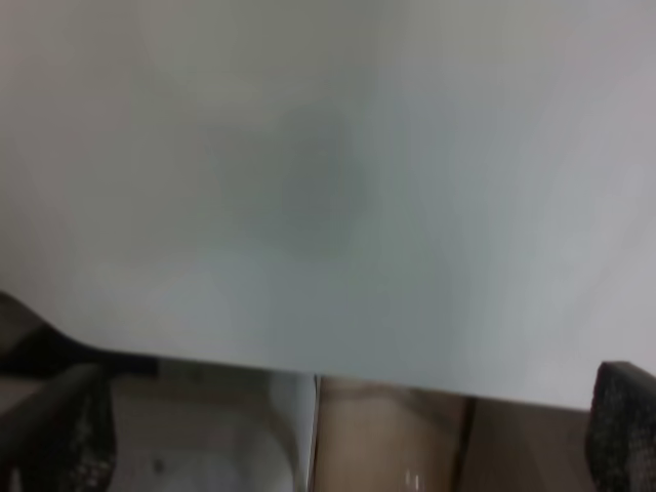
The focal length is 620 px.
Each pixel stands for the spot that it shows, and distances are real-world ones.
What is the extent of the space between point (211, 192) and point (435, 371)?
134 mm

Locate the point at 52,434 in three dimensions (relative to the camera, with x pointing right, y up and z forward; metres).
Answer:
(-0.042, -0.029, 0.097)

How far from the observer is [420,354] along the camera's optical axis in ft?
0.960

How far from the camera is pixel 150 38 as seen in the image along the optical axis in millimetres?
261

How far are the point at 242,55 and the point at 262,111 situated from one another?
0.024m

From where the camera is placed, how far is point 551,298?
11.14 inches

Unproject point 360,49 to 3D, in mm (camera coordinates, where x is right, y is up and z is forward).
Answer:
(14, 83, 257)

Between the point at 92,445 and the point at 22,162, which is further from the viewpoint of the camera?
the point at 22,162

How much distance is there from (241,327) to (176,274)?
0.129 ft

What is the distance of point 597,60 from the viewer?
253 mm

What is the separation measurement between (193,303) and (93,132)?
88 millimetres

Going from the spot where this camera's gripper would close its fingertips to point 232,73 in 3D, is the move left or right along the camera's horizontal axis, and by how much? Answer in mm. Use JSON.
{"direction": "left", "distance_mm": 44}

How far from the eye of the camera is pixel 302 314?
290mm

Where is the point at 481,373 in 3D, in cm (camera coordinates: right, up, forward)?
(7.4, -5.9, 29.4)

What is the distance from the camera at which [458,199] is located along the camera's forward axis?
272mm

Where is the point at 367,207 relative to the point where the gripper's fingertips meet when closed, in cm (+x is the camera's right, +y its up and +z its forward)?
(1.4, 5.0, 15.5)

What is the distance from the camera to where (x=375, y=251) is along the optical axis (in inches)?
11.04

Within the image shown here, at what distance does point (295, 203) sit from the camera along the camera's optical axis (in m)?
0.275

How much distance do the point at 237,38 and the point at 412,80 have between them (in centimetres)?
7.5

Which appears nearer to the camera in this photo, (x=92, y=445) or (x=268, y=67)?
(x=92, y=445)

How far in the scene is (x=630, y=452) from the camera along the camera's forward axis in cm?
10.4

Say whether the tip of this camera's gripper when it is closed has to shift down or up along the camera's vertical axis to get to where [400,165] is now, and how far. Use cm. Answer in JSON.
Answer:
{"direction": "up", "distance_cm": 6.7}

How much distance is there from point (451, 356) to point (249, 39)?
168mm

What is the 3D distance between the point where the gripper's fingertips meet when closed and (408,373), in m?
0.182
